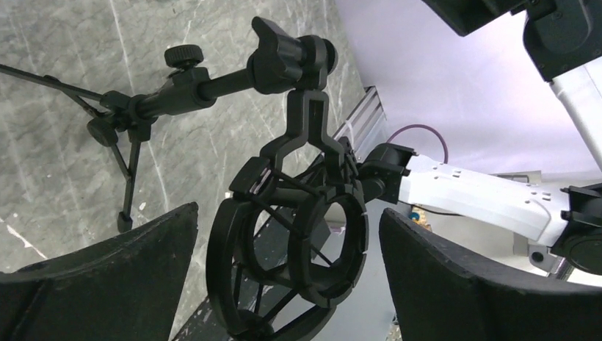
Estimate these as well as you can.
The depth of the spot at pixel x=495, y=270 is 7.5 cm.
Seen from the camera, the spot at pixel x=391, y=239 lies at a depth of 12.7 cm.
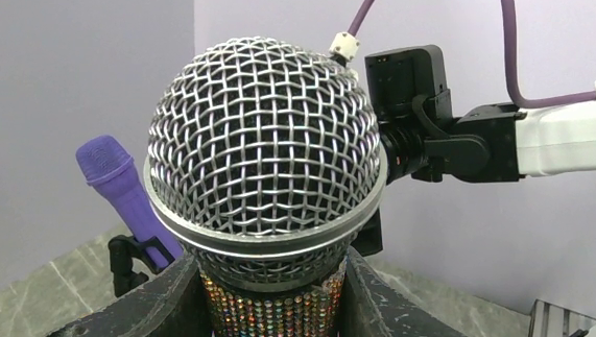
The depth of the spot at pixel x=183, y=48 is 87.7 cm.
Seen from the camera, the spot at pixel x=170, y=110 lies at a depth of 8.8 cm.
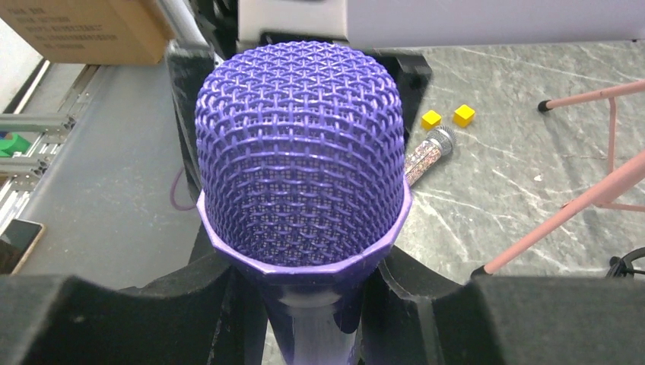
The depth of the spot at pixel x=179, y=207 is 58.9 cm.
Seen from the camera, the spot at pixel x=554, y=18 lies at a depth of 67.2 cm.
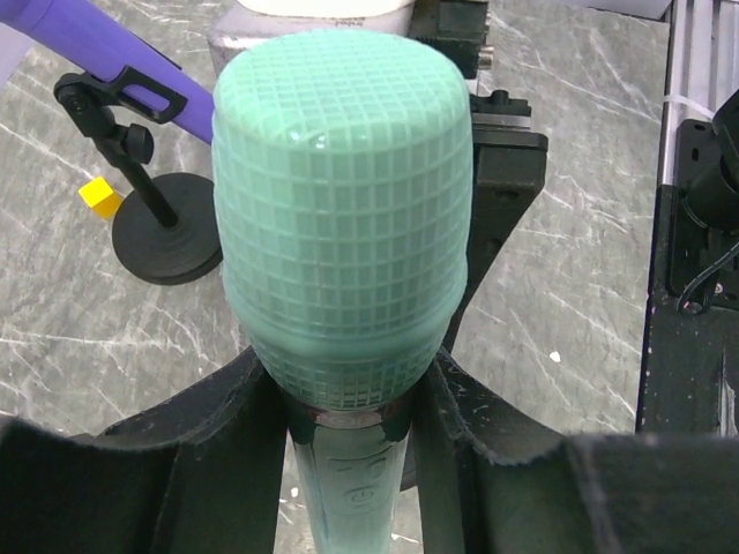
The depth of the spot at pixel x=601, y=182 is 49.1 cm.
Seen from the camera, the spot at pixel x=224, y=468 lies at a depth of 7.4 cm.
